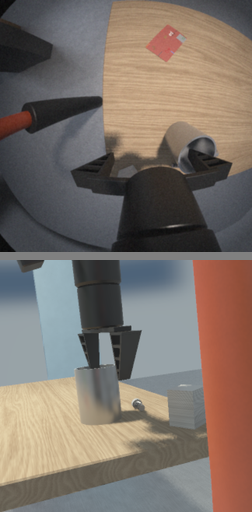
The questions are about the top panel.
The card at <166, 42> lies ahead of the gripper tips, along the gripper axis, by 8.1 centimeters.
The axial distance from the jaws to the mug at <183, 137> is 1.3 centimeters.
Measured sideways from the fingers, the position of the mug at <183, 137> is 5.0 centimeters to the right.
